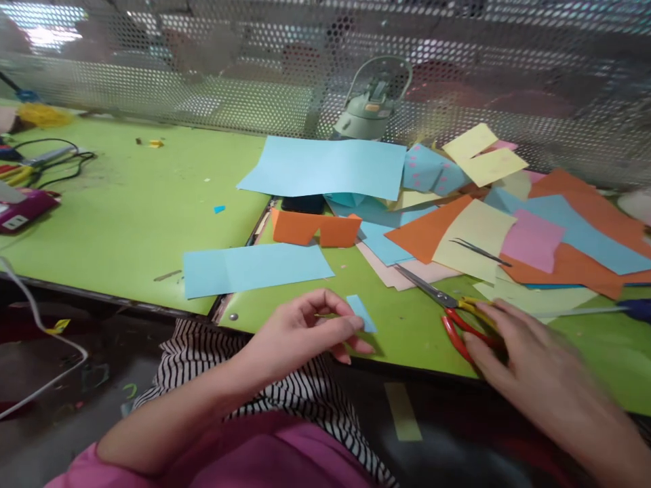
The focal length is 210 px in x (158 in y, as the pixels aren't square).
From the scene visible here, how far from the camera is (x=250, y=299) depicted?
10.10 inches

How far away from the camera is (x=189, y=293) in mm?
234

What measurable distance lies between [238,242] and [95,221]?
0.235 metres

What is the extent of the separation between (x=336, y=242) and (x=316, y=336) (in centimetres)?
20.5

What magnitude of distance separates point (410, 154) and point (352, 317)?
41.6cm

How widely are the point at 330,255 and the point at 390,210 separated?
0.614 feet

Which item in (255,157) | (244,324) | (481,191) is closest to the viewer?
(244,324)

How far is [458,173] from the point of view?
457 mm

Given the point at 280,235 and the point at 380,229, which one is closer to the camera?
the point at 280,235

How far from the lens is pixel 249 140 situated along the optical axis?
1.694 feet

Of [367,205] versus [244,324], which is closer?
[244,324]

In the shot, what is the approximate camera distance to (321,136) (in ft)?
1.828

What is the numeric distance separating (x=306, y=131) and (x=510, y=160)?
409 mm

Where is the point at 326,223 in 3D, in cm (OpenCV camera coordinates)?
(0.0, -4.0, 33.0)

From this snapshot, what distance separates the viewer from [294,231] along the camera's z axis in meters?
0.321

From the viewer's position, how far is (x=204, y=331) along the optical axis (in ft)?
1.411

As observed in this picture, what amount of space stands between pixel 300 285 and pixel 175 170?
0.408 metres

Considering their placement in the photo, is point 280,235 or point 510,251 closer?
point 280,235

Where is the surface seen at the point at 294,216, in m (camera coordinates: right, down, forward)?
(-0.047, -0.055, 0.317)

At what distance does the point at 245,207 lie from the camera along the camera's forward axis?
1.177 feet

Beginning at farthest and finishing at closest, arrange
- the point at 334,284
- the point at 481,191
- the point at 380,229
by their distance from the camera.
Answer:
the point at 481,191 > the point at 380,229 > the point at 334,284

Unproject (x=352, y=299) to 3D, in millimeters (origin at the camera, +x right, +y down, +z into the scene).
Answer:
(22, 64, 199)

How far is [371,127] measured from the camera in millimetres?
450
